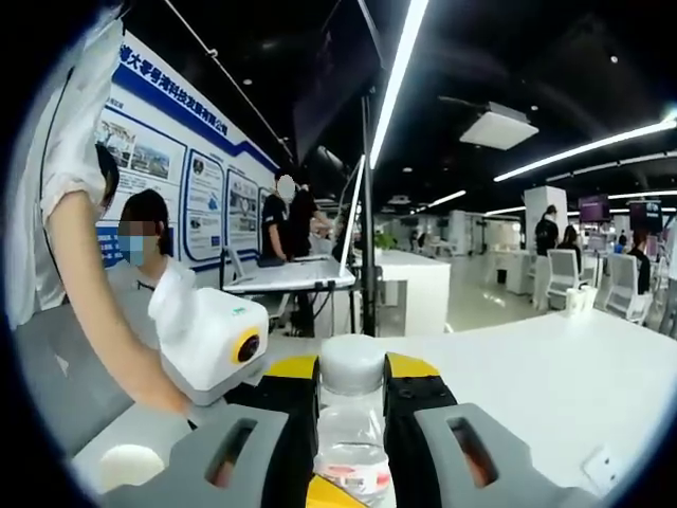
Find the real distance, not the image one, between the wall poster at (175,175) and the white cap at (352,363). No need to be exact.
219 cm
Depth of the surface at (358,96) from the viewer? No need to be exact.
37 cm
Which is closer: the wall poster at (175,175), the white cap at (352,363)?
the white cap
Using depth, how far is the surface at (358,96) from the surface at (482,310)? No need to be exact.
309 cm
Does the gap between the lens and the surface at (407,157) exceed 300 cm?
yep
